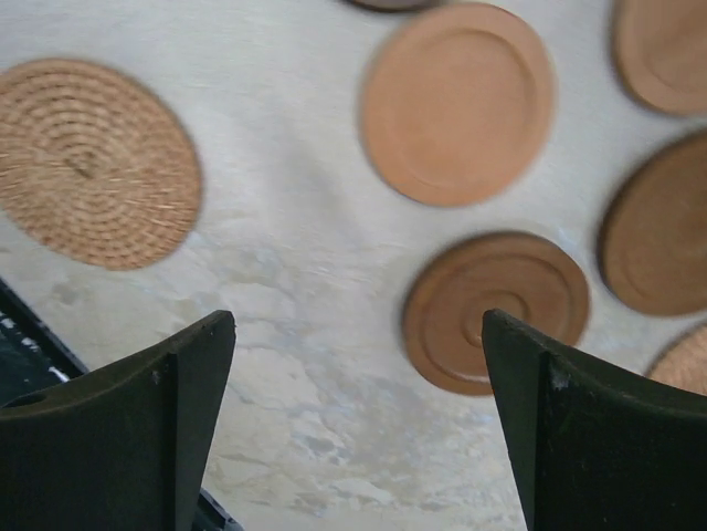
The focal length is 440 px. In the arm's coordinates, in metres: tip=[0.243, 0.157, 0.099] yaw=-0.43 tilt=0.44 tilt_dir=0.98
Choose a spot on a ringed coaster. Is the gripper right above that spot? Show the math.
Ringed coaster: at (102, 174)
Spot straight below the gripper: (346, 227)
Gap right in the picture ≈ -0.115 m
Gap up in the picture ≈ 0.032 m
Picture right, in the arm's axes = (cos(yaw), sin(yaw)) = (cos(-0.43), sin(-0.43)) = (0.909, -0.417)
Picture up, in the arm's axes = (-sin(yaw), cos(yaw)) = (0.417, 0.909)
Move = gap right × picture right + gap up × picture up = -0.115 × (0.909, -0.417) + 0.032 × (0.417, 0.909) = (-0.091, 0.077) m
New position = tip + move = (0.243, 0.157) + (-0.091, 0.077) = (0.152, 0.234) m
Length of the move = √((-0.091)² + 0.077²) = 0.119 m
Lined up (within 0.02 m)? 0.119 ≥ 0.02, so no
